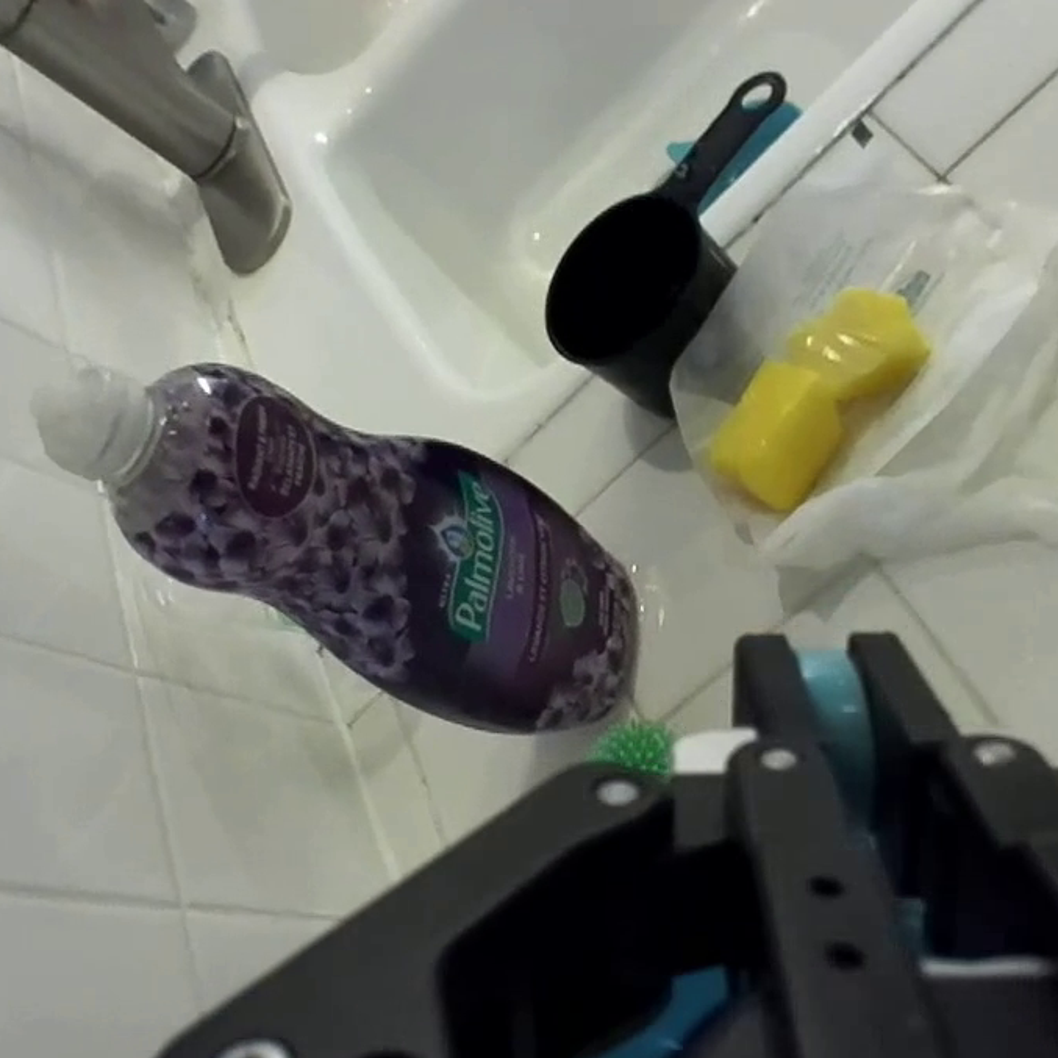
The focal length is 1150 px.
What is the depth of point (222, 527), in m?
0.322
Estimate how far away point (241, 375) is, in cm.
33.9
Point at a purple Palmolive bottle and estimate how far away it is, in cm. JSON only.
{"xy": [422, 564], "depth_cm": 38.2}
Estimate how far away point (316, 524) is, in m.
0.346
